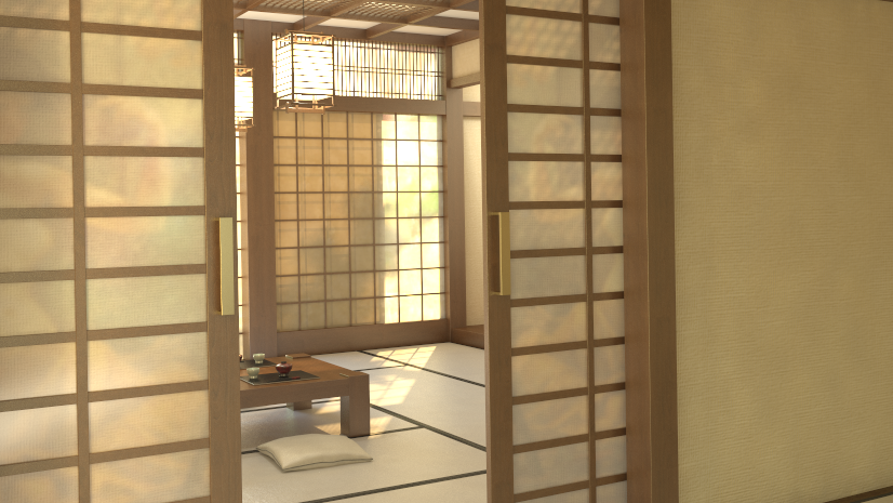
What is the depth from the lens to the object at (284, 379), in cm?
553.3
